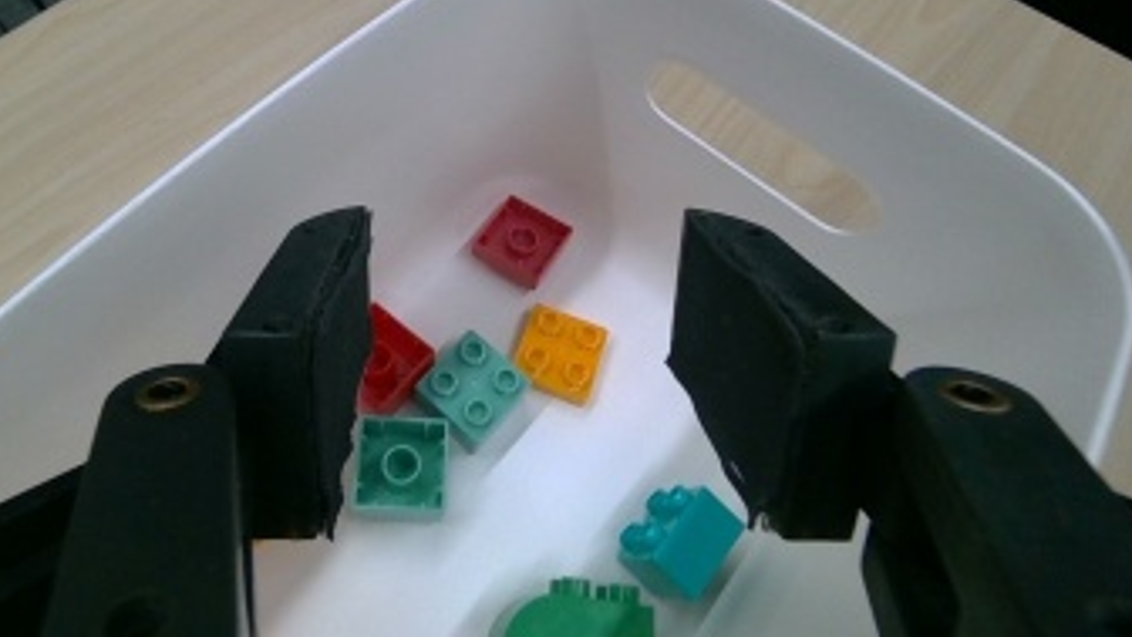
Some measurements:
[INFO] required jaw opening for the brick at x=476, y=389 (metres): 0.034
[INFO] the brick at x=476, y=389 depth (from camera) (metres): 0.271
